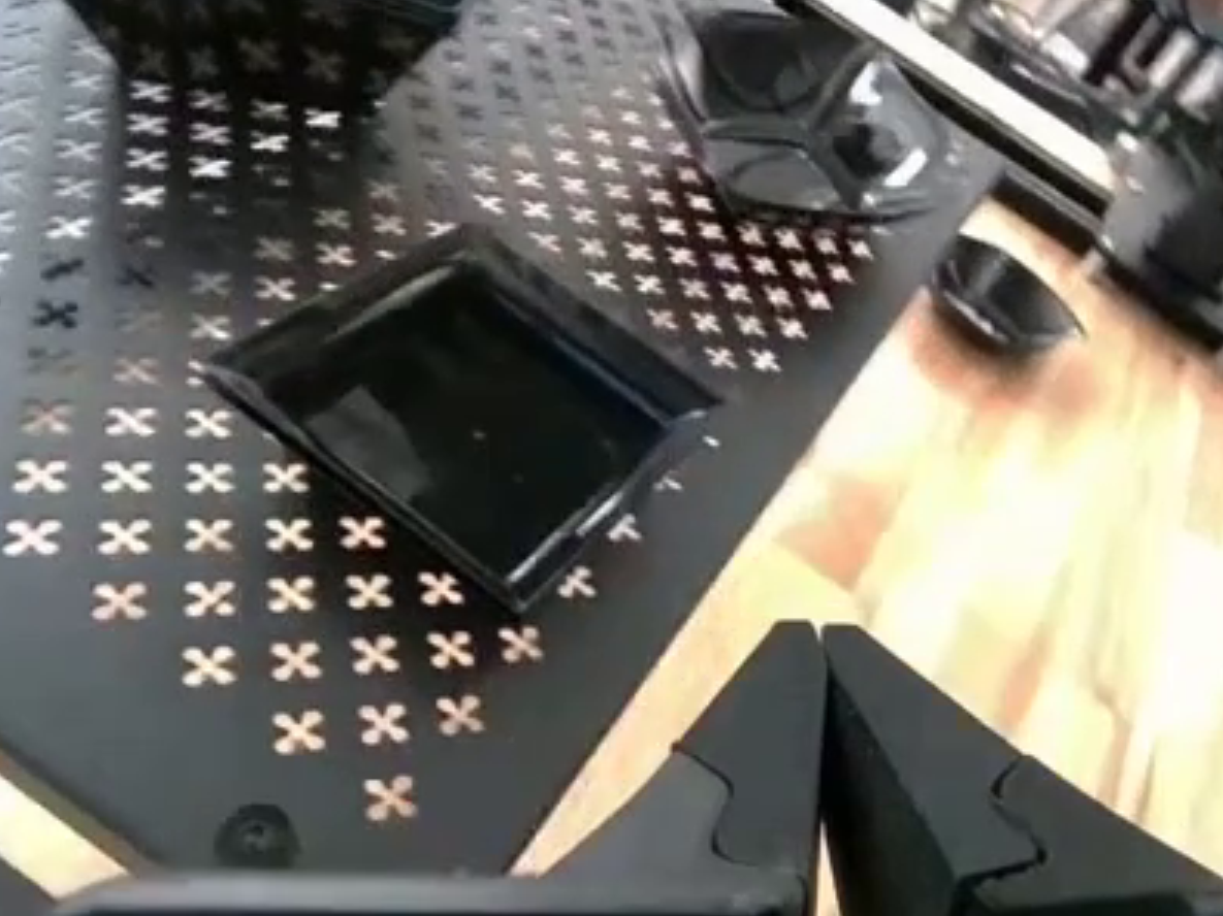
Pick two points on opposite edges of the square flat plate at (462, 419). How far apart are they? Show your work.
Actual size: about 6.1 cm
Edge pixels: (336, 294), (624, 509)
Size in pixels = sqrt((624 - 336)^2 + (509 - 294)^2) = 359 px
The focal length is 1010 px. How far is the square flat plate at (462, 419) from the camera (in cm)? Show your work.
Depth = focal length * actual size / size in pixels = 1010 * 6.1 / 359 = 17.2 cm
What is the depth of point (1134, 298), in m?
0.682
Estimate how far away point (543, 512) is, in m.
0.172
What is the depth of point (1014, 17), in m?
2.757
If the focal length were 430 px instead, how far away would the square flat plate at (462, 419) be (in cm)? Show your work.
Depth = focal length * actual size / size in pixels = 430 * 6.1 / 359 = 7.3 cm
